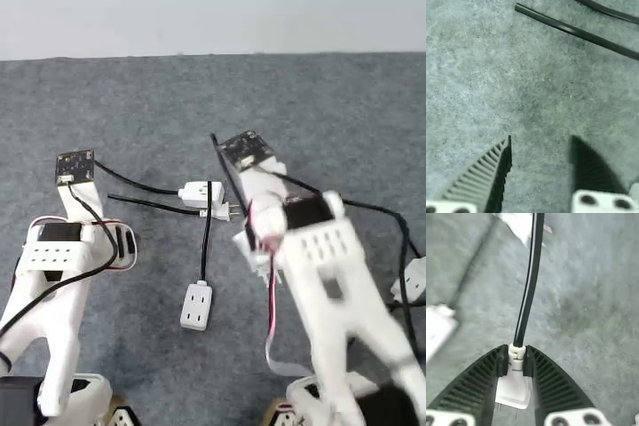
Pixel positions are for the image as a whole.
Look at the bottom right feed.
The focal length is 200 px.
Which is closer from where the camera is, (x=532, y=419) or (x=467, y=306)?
(x=467, y=306)

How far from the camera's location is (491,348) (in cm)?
20.1

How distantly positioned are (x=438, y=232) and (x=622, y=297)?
18.2 cm

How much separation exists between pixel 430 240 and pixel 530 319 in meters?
0.12

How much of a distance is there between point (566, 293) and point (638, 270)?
0.07 meters

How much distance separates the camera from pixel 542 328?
0.657 feet

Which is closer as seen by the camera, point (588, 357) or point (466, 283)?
point (466, 283)

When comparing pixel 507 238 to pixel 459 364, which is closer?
pixel 507 238

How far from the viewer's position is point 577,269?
0.19 meters

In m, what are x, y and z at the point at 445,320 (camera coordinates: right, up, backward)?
(-0.076, -0.001, -0.175)

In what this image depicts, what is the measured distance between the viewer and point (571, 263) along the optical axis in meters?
0.19

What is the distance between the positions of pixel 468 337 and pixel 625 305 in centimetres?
15.9

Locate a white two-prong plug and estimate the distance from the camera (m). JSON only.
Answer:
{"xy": [513, 384], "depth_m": 0.133}

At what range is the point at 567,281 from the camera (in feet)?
0.63

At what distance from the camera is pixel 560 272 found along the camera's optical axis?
19.0 cm

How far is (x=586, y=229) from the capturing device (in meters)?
0.18

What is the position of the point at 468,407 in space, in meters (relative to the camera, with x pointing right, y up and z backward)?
(-0.026, -0.035, -0.080)

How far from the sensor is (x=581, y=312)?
0.20 metres
